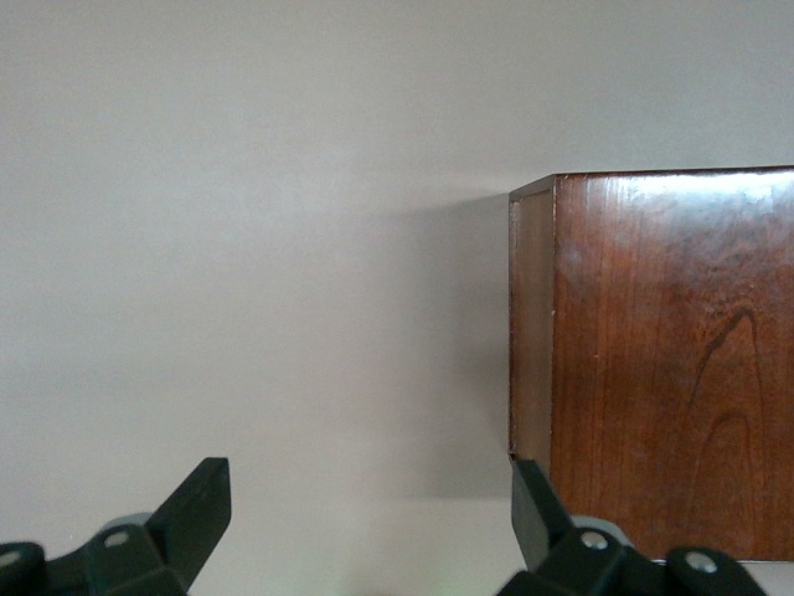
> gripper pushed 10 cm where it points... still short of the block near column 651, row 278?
yes
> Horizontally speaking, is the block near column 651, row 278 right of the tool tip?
yes
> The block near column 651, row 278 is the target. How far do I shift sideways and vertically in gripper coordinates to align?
right 21.6 cm and up 6.2 cm
